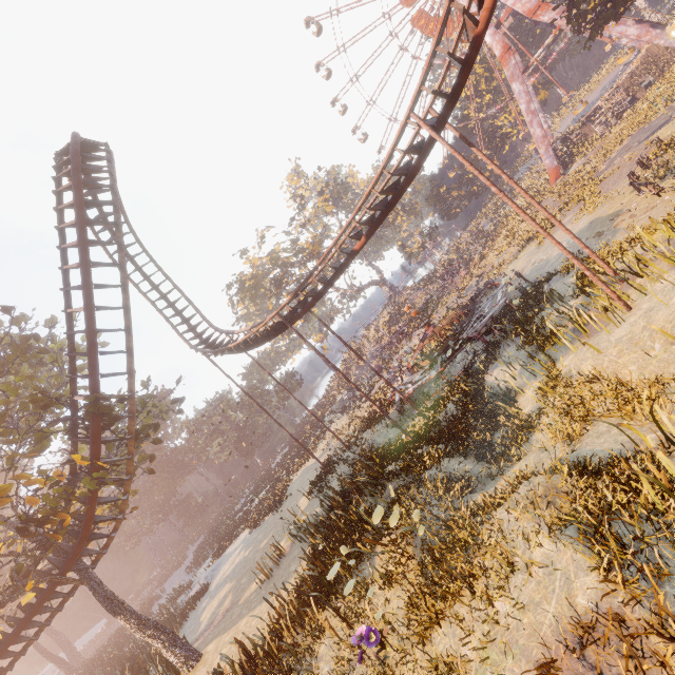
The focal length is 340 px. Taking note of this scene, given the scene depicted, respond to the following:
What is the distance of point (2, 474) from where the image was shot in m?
51.1

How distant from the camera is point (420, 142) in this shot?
12.6 m

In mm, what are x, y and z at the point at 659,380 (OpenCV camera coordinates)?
(7846, 1040, 8219)

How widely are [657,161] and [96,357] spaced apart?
29356mm

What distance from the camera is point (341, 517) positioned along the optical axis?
47.1 ft

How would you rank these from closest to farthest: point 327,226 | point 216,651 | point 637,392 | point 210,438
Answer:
1. point 637,392
2. point 216,651
3. point 327,226
4. point 210,438

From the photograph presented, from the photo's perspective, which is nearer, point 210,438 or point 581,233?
point 581,233

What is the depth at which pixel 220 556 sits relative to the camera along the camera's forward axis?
32500 mm

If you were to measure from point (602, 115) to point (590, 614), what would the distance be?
2083 inches

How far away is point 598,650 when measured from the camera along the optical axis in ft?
13.6

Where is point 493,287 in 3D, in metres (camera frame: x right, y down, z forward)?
(12.87, -4.14, 27.92)

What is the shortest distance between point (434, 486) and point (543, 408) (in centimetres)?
439

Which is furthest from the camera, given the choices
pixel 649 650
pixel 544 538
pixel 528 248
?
pixel 528 248

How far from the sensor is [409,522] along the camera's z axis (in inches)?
379

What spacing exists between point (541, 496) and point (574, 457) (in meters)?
1.99

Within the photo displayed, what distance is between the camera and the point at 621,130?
36.0 meters

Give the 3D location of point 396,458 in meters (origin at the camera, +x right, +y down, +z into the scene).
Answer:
(2.41, 4.97, 13.88)

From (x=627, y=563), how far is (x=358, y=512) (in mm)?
9384

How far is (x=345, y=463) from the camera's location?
2153cm

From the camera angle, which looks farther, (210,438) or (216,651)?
(210,438)

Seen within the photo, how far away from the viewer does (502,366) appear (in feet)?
51.6

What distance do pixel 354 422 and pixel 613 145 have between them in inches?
1443

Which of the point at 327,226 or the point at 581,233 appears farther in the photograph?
the point at 327,226
